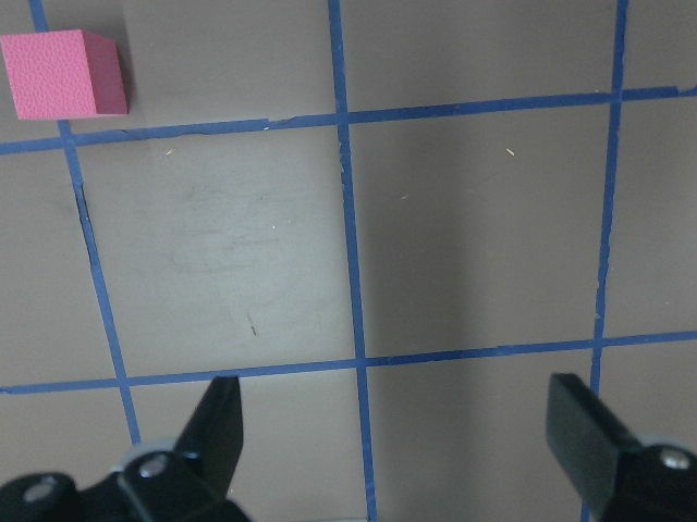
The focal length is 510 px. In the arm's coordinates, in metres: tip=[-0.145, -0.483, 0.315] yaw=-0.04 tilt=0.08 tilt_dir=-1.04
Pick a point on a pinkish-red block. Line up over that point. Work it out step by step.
Pinkish-red block: pixel (63, 73)
Spot straight below the gripper: (361, 206)
Error right in the image ~ -0.218 m
Error up in the image ~ 0.115 m
Image right, in the arm's axes = (cos(yaw), sin(yaw)) = (cos(-0.04), sin(-0.04)) = (0.999, -0.040)
Image up, in the arm's axes = (-sin(yaw), cos(yaw)) = (0.040, 0.999)
Move = error right * image right + error up * image up = -0.218 * (0.999, -0.040) + 0.115 * (0.040, 0.999) = (-0.213, 0.124) m
Goal = tip + move = (-0.145, -0.483) + (-0.213, 0.124) = (-0.358, -0.359) m
Distance to move = sqrt((-0.213)**2 + 0.124**2) = 0.246 m
Lined up already (within 0.02 m)? 0.246 >= 0.02, so no
